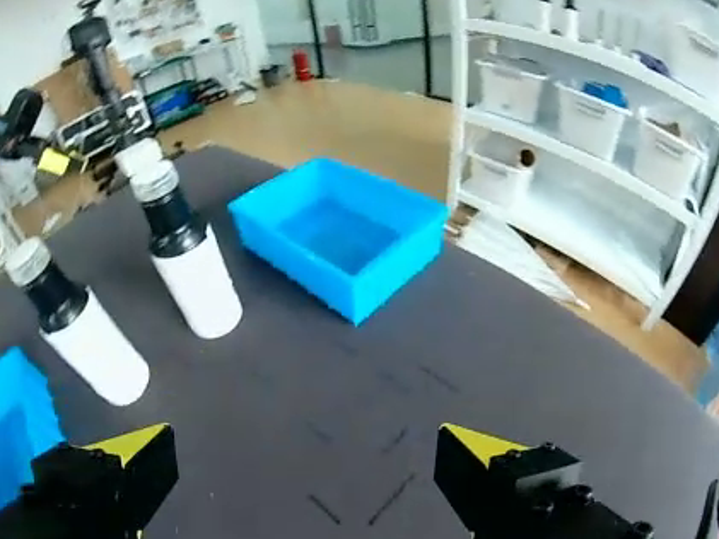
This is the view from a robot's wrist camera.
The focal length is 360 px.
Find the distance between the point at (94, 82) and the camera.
approx. 1.71 metres

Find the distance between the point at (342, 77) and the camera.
approx. 3.97 metres

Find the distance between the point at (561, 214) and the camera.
approx. 1.56 metres

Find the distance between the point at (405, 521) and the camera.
approx. 0.24 metres

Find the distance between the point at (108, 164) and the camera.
approx. 2.34 metres

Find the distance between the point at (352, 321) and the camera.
approx. 0.38 metres

